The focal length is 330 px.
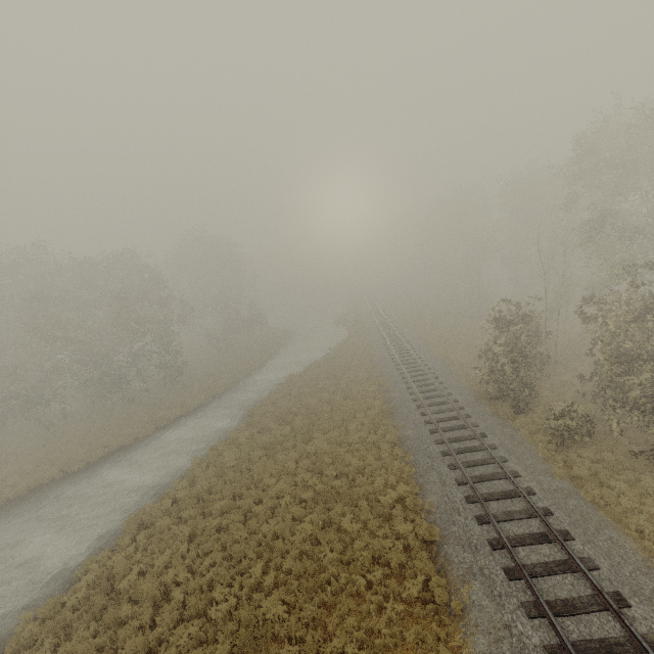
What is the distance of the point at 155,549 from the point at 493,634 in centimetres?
1258

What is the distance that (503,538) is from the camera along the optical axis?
10328mm

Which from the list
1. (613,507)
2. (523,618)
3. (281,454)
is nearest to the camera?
(523,618)

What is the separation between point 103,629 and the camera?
10602 millimetres

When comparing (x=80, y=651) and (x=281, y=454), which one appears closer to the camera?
(x=80, y=651)

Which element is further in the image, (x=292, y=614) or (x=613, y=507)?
(x=613, y=507)

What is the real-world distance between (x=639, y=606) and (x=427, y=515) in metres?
5.67

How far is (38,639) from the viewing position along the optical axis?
10.9 meters

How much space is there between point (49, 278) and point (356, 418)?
2909 cm

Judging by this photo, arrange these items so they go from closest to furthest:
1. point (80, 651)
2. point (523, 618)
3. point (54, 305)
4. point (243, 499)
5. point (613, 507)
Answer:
1. point (523, 618)
2. point (80, 651)
3. point (613, 507)
4. point (243, 499)
5. point (54, 305)

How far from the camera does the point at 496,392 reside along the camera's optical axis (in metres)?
18.7

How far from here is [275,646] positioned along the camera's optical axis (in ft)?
30.3

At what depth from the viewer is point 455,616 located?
9.01 metres

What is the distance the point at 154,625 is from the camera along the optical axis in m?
10.6

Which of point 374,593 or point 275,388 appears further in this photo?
point 275,388

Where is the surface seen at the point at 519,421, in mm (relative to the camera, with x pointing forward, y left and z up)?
(16766, -9876, -4846)

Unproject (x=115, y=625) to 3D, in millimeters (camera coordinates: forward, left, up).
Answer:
(10773, 6952, -9848)

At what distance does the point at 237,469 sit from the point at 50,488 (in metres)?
12.5

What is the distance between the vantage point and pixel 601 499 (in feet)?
39.2

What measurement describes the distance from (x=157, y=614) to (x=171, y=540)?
11.9ft

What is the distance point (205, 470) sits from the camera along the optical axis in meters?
18.4
